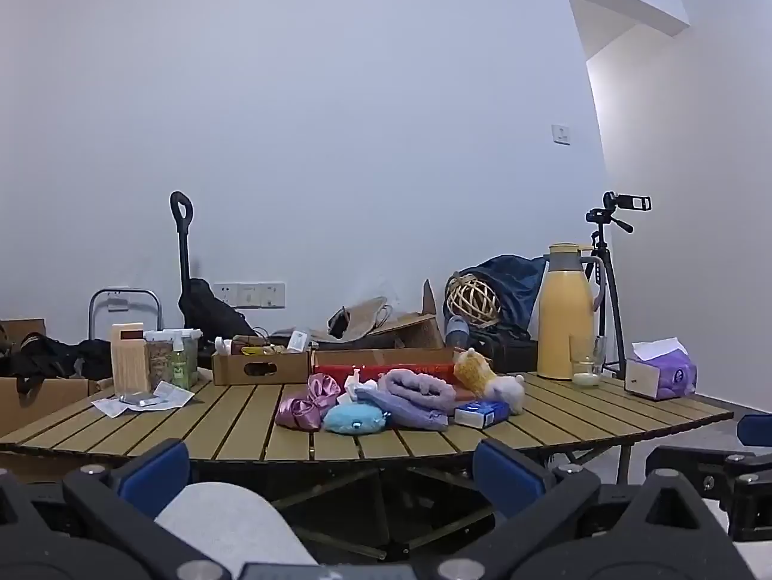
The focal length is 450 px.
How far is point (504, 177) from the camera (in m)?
1.587
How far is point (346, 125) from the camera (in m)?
1.545
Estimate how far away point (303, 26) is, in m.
1.501
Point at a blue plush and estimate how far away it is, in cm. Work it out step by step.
Location: (352, 417)
Opposite edges: (324, 419), (385, 419)
Size in the image = 385 - 324 = 61 px
Actual size: about 8.4 cm
Depth = focal length * actual size / size in the image = 450 * 8.4 / 61 = 62.0 cm
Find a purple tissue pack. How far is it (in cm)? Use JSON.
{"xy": [665, 377], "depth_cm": 64.3}
